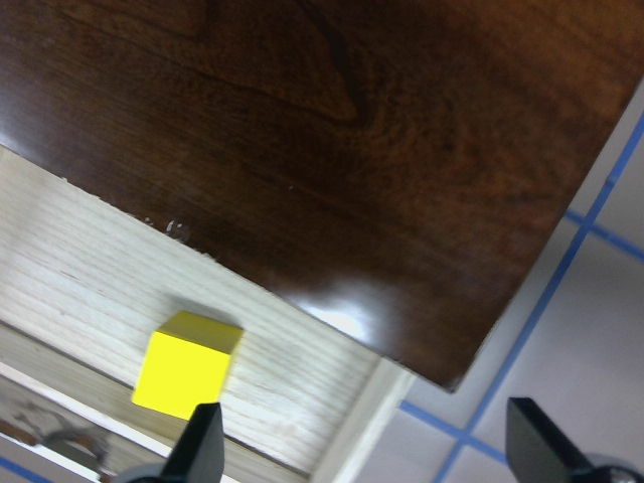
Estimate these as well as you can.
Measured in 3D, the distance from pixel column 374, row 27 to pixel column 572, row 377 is 0.408 m.
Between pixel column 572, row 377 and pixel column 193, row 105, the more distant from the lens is pixel column 572, row 377.
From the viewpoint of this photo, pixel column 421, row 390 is 0.469 m away.
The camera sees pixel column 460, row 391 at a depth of 0.470 m.
